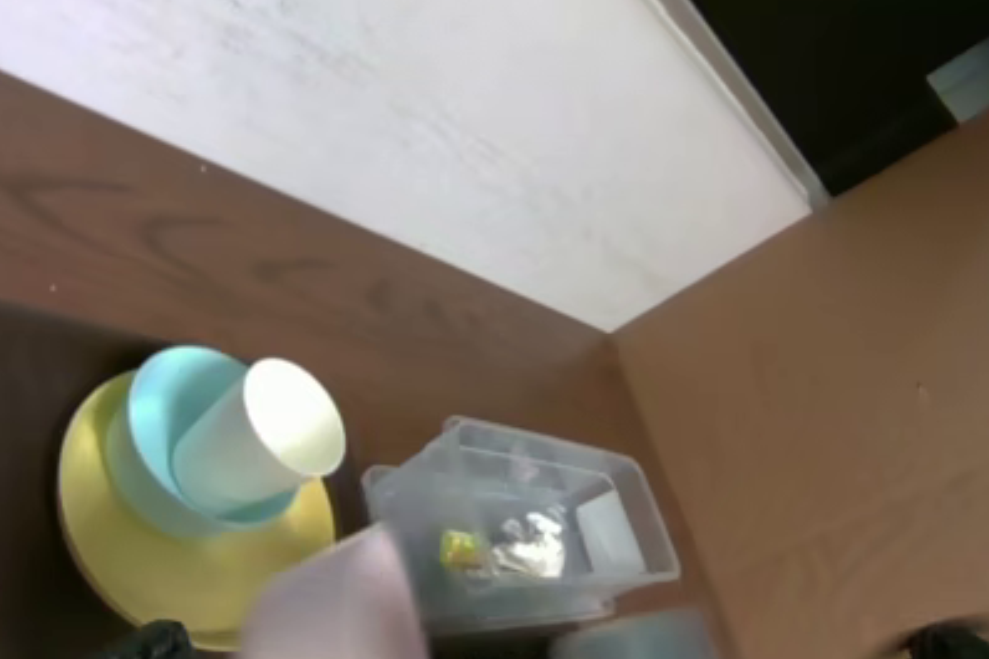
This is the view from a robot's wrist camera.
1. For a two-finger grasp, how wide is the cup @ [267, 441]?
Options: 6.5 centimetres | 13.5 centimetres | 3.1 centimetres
6.5 centimetres
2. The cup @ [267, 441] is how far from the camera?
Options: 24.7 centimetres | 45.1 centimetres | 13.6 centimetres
45.1 centimetres
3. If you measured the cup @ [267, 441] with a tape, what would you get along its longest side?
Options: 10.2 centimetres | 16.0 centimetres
10.2 centimetres
